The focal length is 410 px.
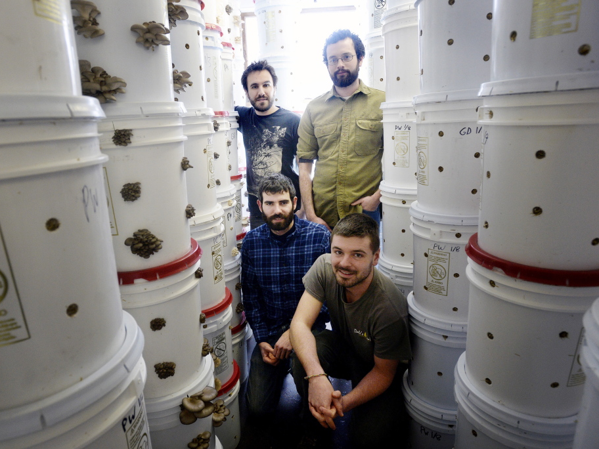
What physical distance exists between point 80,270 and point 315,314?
4.33ft

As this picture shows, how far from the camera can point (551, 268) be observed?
108 cm

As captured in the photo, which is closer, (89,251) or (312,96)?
(89,251)

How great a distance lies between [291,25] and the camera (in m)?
4.07

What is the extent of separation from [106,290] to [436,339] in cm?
139

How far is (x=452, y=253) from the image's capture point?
5.53 feet

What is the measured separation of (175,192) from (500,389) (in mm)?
1204

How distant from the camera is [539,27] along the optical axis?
100 cm

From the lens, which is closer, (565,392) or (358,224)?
(565,392)

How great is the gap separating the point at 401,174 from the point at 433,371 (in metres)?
1.05

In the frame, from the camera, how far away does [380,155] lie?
276 cm

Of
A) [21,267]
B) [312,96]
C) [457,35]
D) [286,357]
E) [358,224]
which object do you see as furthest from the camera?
[312,96]

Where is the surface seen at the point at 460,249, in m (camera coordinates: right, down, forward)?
(0.65, 0.10, 1.67)

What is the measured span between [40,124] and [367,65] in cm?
316

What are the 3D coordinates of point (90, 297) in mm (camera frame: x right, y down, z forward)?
(-440, 154, 870)

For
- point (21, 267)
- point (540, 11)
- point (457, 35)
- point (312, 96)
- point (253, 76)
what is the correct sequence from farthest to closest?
point (312, 96)
point (253, 76)
point (457, 35)
point (540, 11)
point (21, 267)

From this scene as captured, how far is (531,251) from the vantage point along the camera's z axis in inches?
43.2

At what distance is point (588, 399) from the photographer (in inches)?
29.9

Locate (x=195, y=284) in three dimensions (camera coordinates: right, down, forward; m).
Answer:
(-0.39, 0.22, 1.55)

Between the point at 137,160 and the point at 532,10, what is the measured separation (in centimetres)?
117

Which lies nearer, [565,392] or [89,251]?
[89,251]

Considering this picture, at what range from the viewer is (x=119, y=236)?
53.5 inches

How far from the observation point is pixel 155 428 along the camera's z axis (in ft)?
4.88
